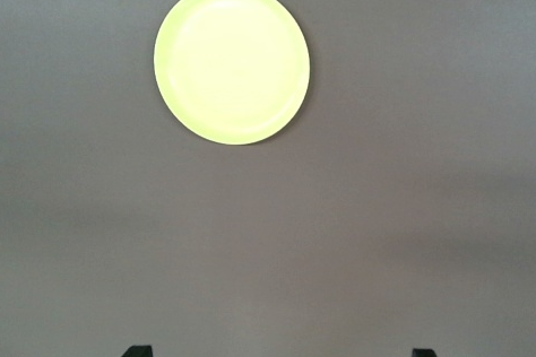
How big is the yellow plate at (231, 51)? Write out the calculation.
True size ≈ 18.7 cm
Edges: (174, 6), (288, 120)
Size in the image = √((288 - 174)² + (120 - 6)²) = 161 px
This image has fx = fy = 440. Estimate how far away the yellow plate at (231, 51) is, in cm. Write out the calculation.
Distance = focal length × true size / size in the image = 440 × 18.7 / 161 = 51.1 cm
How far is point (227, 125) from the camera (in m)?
0.558
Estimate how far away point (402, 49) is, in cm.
53.4
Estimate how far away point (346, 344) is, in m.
0.662
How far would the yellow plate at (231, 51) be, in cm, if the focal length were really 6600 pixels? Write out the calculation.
Distance = focal length × true size / size in the image = 6600 × 18.7 / 161 = 766.6 cm
